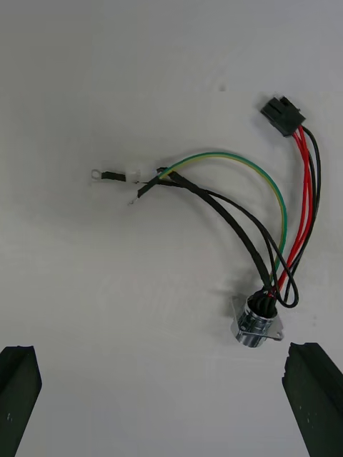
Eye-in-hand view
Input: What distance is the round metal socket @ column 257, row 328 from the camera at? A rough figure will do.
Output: Looks like 8 in.
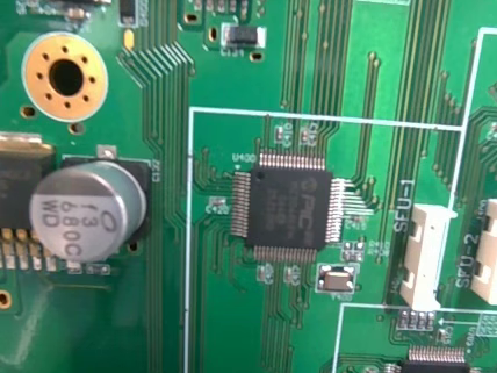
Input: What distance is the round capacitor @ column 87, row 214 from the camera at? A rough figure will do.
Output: Looks like 2 in.
